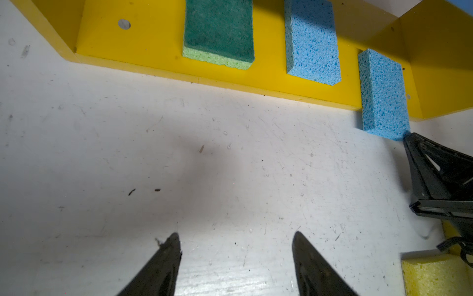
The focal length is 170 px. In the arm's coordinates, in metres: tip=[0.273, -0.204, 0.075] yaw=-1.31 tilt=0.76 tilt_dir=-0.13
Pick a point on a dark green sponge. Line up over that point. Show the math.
Dark green sponge: pixel (220, 27)
Going straight down, the gripper lands at: (209, 218)
Gap right in the image ≈ -0.001 m
Gap up in the image ≈ 0.168 m
Image right, in the arm's axes = (cos(yaw), sin(yaw)) = (cos(-1.31), sin(-1.31)) = (0.258, -0.966)
Image up, in the arm's axes = (-sin(yaw), cos(yaw)) = (0.966, 0.258)
Move = gap right · image right + gap up · image up = -0.001 · (0.258, -0.966) + 0.168 · (0.966, 0.258) = (0.162, 0.044) m
Goal = tip + move = (0.273, -0.204) + (0.162, 0.044) = (0.435, -0.160) m
Distance to move = √(0.162² + 0.044²) = 0.168 m
Lined up before the move (within 0.02 m)? 0.168 ≥ 0.02, so no
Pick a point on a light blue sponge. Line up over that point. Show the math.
Light blue sponge: pixel (311, 41)
Going straight down, the gripper lands at: (209, 218)
Gap right in the image ≈ 0.118 m
Gap up in the image ≈ 0.194 m
Image right, in the arm's axes = (cos(yaw), sin(yaw)) = (cos(-1.31), sin(-1.31)) = (0.258, -0.966)
Image up, in the arm's axes = (-sin(yaw), cos(yaw)) = (0.966, 0.258)
Move = gap right · image right + gap up · image up = 0.118 · (0.258, -0.966) + 0.194 · (0.966, 0.258) = (0.218, -0.064) m
Goal = tip + move = (0.273, -0.204) + (0.218, -0.064) = (0.491, -0.268) m
Distance to move = √(0.218² + (-0.064)²) = 0.227 m
Lined up before the move (within 0.02 m)? 0.227 ≥ 0.02, so no
